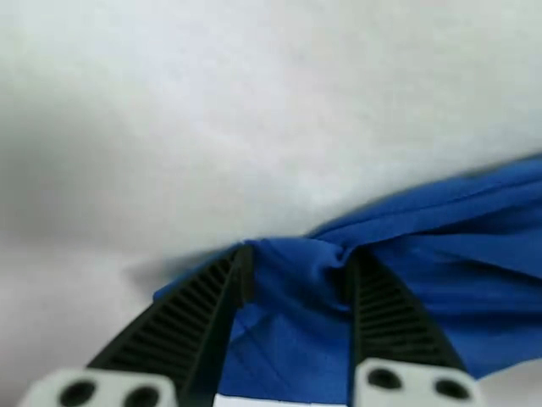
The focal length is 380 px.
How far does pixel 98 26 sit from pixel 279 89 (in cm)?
4.3

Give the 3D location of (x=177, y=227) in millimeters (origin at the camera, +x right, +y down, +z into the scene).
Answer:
(-29, 7, 118)

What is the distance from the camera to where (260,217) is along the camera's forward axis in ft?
0.39

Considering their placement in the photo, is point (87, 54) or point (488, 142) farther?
point (488, 142)

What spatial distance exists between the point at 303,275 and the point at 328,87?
0.06m

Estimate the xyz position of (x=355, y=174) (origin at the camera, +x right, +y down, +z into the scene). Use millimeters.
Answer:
(25, -9, 112)

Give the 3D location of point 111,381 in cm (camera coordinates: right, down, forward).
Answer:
(-3.0, 3.4, 7.3)

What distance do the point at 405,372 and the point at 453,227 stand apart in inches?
2.37

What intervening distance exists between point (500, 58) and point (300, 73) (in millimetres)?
51

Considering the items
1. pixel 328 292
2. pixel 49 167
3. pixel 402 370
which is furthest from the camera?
pixel 328 292

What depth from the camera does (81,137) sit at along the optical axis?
0.323 feet

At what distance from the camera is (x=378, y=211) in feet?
0.39

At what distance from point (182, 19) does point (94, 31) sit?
0.065 ft

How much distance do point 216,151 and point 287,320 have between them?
0.07m

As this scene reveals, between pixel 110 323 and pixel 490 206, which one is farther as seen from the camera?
pixel 110 323

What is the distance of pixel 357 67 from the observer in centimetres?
9.4

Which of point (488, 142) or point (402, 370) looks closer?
point (402, 370)

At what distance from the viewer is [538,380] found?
18.8 centimetres

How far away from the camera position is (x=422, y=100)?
0.330 feet

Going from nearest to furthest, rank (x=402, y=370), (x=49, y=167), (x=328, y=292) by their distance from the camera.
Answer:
1. (x=402, y=370)
2. (x=49, y=167)
3. (x=328, y=292)

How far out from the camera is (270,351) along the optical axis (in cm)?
14.8

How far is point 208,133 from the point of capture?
3.98 inches

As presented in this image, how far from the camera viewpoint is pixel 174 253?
0.12 meters
